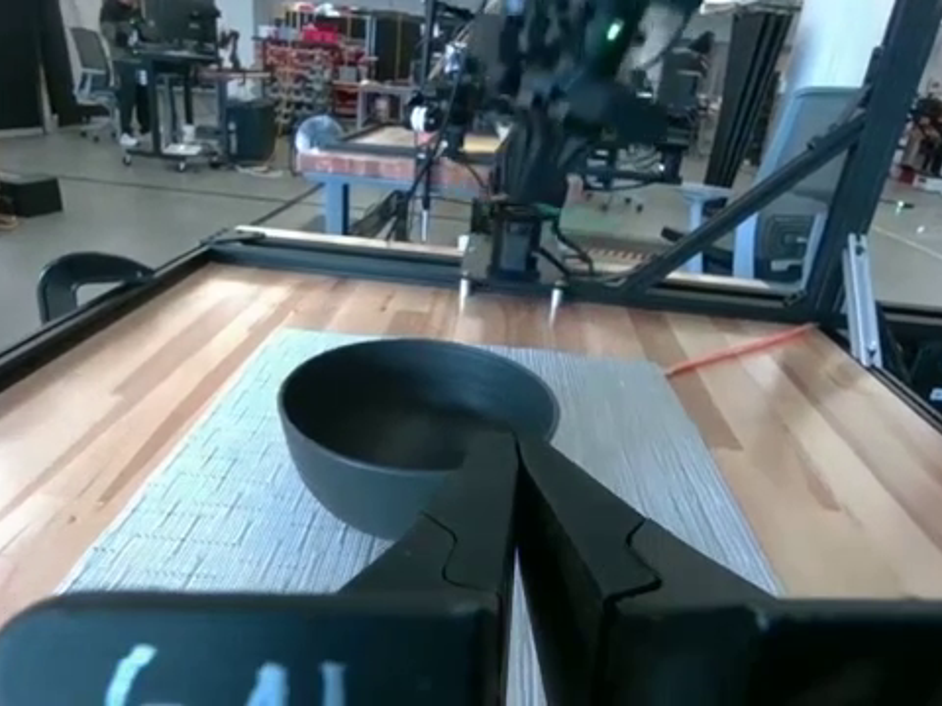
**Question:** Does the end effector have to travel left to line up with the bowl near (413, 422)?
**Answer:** Yes

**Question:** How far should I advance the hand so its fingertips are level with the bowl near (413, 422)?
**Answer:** Approximately 27.7 cm.

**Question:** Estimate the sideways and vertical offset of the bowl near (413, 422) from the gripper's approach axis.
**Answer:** Left: 4.7 cm, down: 12.4 cm.

